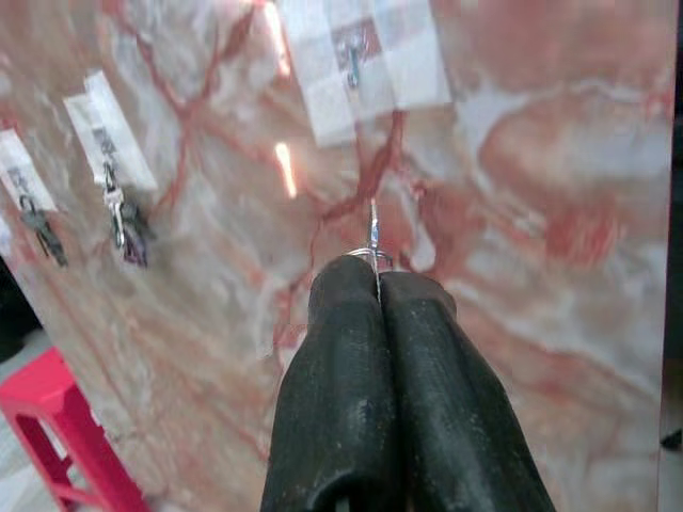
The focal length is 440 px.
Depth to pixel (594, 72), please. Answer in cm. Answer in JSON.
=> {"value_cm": 22}
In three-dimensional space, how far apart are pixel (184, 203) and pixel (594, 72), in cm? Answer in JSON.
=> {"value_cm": 35}
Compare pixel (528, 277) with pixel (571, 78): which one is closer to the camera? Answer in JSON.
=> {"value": "pixel (571, 78)"}
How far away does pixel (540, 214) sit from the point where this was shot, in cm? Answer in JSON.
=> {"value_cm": 27}
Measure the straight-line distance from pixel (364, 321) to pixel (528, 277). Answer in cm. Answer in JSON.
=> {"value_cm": 25}
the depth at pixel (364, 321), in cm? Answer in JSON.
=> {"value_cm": 7}
